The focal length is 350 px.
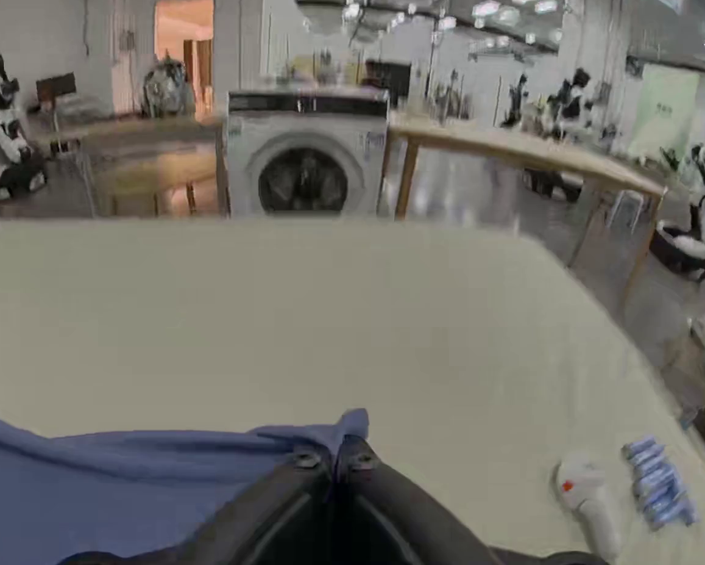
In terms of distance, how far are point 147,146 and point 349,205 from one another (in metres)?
0.917

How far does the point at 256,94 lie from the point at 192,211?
0.686m

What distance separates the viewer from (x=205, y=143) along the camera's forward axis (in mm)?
1303

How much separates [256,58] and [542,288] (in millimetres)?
6051

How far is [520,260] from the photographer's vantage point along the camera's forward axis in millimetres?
761

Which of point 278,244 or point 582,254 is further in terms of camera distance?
point 582,254

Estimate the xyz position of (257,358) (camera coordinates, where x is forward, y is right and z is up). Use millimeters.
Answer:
(442, -126, -101)

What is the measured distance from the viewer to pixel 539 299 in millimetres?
630

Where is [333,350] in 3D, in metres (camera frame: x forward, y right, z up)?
(0.470, -0.026, -0.093)

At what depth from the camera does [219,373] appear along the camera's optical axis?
0.409m

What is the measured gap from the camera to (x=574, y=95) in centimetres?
299.9

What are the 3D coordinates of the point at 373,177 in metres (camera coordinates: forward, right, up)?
(1.288, 0.084, 0.402)

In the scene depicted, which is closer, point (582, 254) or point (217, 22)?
point (582, 254)

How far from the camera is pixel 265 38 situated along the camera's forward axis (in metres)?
5.015

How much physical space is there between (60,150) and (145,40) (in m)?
2.527

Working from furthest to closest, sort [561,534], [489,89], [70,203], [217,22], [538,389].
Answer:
[489,89] → [217,22] → [70,203] → [538,389] → [561,534]

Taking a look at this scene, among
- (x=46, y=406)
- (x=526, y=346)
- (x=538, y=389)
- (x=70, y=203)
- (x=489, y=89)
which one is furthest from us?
(x=489, y=89)

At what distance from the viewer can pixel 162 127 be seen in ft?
3.868

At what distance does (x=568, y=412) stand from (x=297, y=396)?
1.207 ft

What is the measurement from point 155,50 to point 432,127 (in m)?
6.233

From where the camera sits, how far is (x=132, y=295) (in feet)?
1.691

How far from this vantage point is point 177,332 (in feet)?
1.507

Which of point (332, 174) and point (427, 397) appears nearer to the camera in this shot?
point (427, 397)
